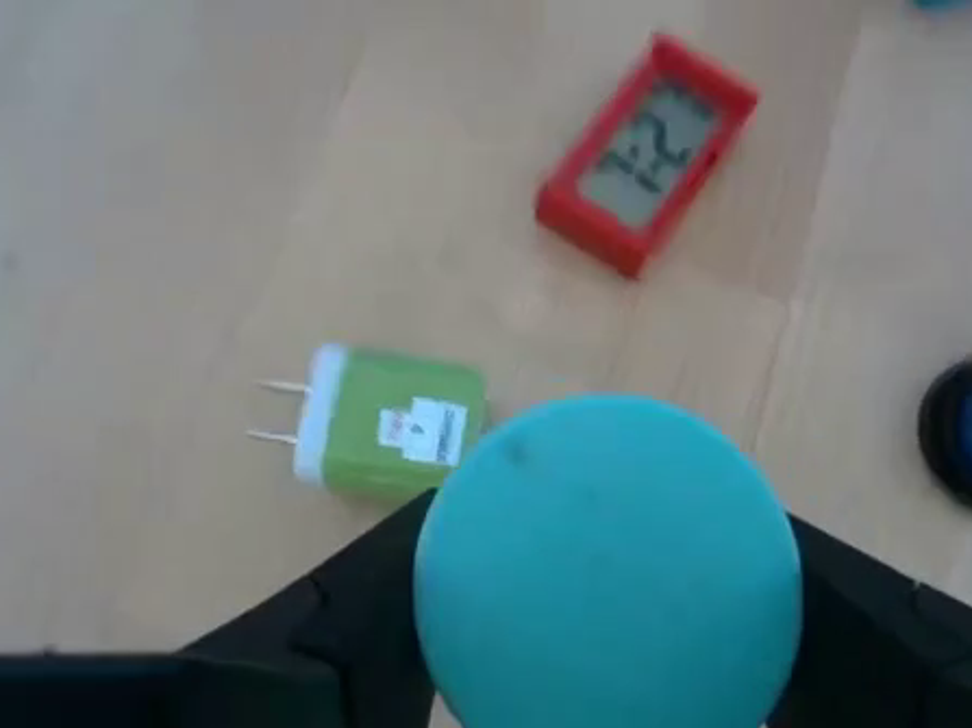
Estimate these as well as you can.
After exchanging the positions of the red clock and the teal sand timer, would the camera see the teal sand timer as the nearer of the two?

no

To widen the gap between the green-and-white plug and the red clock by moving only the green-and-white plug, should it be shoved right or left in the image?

left

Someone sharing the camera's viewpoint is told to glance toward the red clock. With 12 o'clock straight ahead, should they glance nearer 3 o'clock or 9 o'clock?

3 o'clock

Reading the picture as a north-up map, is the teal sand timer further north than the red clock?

no

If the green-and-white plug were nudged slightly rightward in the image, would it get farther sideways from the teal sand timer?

no

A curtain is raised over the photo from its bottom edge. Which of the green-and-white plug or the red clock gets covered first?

the green-and-white plug

